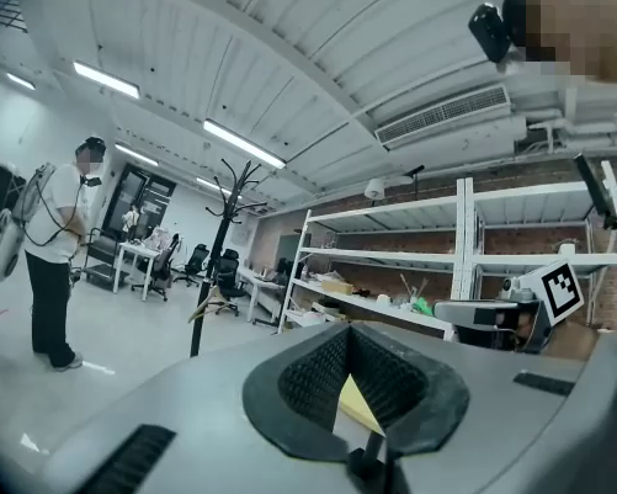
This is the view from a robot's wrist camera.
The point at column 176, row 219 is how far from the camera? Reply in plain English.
5.30 m or so.
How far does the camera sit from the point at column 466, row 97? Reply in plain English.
0.86 m.
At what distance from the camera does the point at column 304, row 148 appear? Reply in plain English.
Estimated at 2.60 m.
